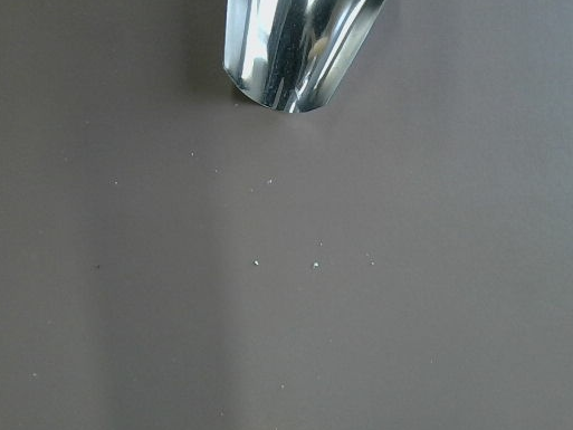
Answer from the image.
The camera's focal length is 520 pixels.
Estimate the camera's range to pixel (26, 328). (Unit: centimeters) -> 35.9 centimeters
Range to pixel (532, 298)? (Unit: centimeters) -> 34.2 centimeters
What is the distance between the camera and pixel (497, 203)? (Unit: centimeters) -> 33.6 centimeters
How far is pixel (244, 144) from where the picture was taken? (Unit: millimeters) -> 338 millimeters
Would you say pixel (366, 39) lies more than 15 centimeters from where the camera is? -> yes
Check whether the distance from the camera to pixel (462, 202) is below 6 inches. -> no
